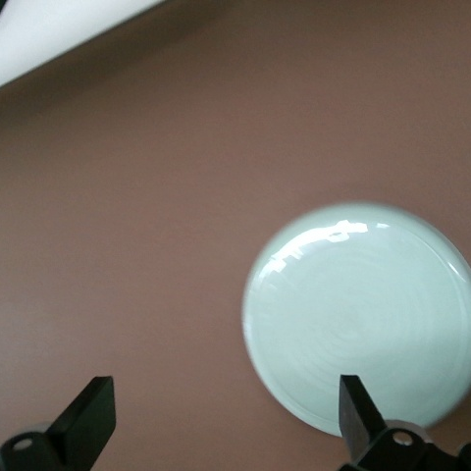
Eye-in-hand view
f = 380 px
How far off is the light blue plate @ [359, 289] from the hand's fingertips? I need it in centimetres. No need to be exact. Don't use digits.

fifteen centimetres

